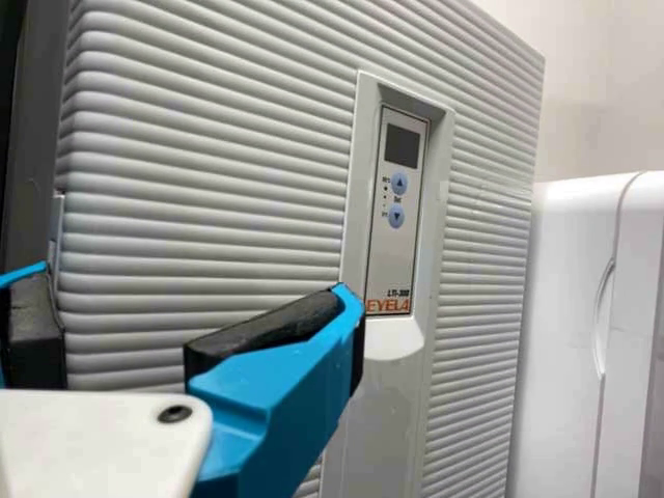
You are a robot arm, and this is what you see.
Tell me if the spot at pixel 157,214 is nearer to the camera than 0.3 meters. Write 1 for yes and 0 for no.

1

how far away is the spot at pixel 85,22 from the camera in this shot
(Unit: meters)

0.127 meters

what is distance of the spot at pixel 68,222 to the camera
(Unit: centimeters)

12.6 centimeters

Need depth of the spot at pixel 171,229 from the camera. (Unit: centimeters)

14.1 centimeters

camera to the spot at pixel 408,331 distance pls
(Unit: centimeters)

21.2 centimeters

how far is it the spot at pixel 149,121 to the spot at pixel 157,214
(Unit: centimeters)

2.7 centimeters

